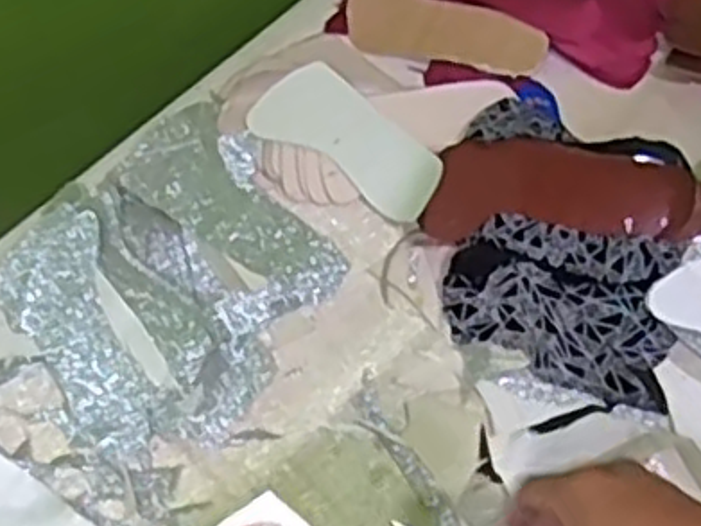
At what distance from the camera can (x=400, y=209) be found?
771 millimetres

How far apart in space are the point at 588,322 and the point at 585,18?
0.840 ft

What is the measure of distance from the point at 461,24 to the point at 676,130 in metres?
0.186

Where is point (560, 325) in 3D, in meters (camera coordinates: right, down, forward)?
(0.146, 0.043, 0.726)

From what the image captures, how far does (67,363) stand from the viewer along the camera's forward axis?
73.0cm

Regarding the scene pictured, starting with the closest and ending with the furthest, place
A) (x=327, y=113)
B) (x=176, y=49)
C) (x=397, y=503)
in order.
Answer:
(x=397, y=503) → (x=327, y=113) → (x=176, y=49)

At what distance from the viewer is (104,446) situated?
2.342 ft

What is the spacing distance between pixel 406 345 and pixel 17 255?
292 mm

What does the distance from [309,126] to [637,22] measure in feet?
0.914

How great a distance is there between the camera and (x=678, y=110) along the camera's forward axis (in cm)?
80.6

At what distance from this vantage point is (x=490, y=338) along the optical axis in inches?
28.74

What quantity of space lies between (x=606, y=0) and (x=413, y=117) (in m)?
0.190

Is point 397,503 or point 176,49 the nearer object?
point 397,503

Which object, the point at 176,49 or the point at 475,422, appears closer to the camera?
the point at 475,422

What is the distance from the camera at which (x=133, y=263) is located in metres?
0.744

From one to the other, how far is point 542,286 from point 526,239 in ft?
0.115

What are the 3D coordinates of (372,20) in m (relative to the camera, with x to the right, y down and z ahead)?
(0.017, -0.197, 0.840)

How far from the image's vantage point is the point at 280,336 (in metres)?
0.743

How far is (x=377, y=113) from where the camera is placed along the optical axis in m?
0.776

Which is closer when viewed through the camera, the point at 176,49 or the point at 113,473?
the point at 113,473

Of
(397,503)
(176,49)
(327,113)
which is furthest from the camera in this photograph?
(176,49)

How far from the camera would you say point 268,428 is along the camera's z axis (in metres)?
0.714

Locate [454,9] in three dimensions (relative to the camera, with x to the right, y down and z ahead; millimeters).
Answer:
(82, -198, 812)
